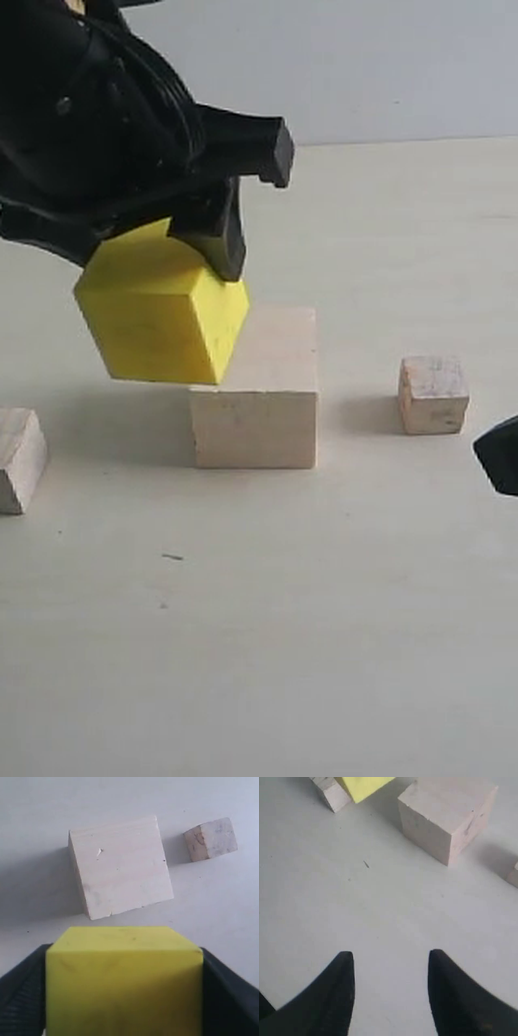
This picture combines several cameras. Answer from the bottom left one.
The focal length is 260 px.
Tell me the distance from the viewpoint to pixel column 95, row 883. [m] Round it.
0.23 metres.

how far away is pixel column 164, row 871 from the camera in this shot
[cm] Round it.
24 centimetres.

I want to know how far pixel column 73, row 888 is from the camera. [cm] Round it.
30 centimetres.

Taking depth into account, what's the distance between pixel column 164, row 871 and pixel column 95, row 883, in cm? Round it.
6 centimetres.

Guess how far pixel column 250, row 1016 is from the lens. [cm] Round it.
7 centimetres.

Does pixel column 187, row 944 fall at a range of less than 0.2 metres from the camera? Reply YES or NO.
YES.

